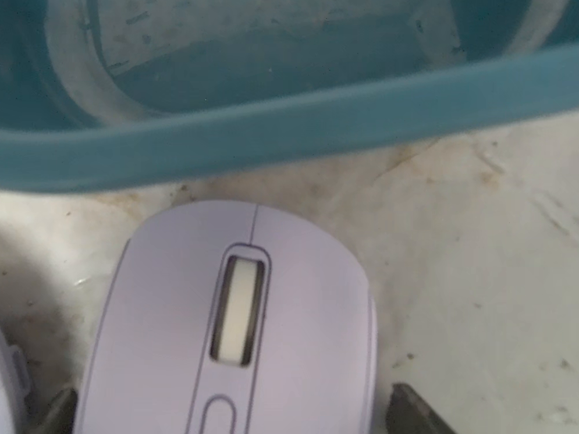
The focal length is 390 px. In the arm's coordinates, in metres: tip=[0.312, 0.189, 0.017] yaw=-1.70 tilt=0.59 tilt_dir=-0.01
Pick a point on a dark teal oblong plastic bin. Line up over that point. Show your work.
Dark teal oblong plastic bin: at (61, 14)
Going straight down, the gripper lands at: (239, 409)
Gap right in the picture ≈ -0.048 m
Gap up in the picture ≈ 0.094 m
Picture right, in the arm's axes = (cos(yaw), sin(yaw)) = (cos(-1.70), sin(-1.70)) = (-0.129, -0.992)
Picture up, in the arm's axes = (-sin(yaw), cos(yaw)) = (0.992, -0.129)
Move = gap right × picture right + gap up × picture up = -0.048 × (-0.129, -0.992) + 0.094 × (0.992, -0.129) = (0.099, 0.035) m
New position = tip + move = (0.312, 0.189) + (0.099, 0.035) = (0.411, 0.224) m
Length of the move = √(0.099² + 0.035²) = 0.105 m
Lined up before the move (within 0.02 m)? 0.105 ≥ 0.02, so no
